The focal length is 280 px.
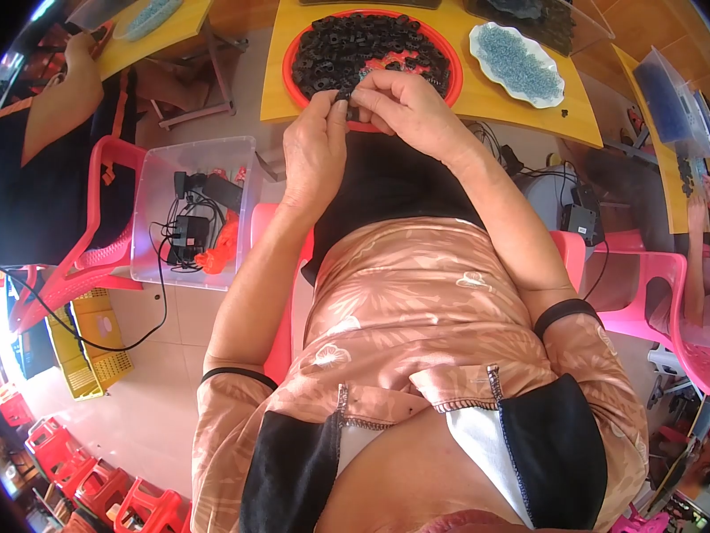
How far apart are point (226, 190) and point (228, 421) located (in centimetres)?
52.1

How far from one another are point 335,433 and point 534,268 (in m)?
0.255

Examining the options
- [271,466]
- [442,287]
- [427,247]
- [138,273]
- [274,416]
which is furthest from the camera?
[138,273]

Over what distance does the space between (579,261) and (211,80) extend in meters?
1.327

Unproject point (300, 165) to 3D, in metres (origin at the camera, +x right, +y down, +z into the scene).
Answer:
(-0.052, -0.097, 0.249)

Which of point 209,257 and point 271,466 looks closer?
point 271,466

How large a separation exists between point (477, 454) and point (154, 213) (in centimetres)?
76.1

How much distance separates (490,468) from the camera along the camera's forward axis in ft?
0.407

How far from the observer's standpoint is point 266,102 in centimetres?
31.6

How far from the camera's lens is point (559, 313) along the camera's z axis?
0.688 feet

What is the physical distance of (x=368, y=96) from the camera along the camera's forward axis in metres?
0.231

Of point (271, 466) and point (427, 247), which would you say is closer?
point (271, 466)

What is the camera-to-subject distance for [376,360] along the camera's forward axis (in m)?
0.209

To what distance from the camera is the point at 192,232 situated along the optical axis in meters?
0.546

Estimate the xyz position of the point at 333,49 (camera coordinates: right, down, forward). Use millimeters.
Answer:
(-33, -294, 288)

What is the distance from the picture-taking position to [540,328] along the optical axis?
0.744 ft

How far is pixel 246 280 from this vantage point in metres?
0.279

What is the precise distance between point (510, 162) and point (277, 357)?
0.939m

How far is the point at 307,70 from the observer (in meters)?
0.284

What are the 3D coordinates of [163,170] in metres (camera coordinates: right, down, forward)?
(-0.470, -0.235, 0.524)

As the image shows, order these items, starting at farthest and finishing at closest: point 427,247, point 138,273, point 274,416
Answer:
1. point 138,273
2. point 427,247
3. point 274,416

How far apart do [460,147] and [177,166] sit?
65.8 centimetres
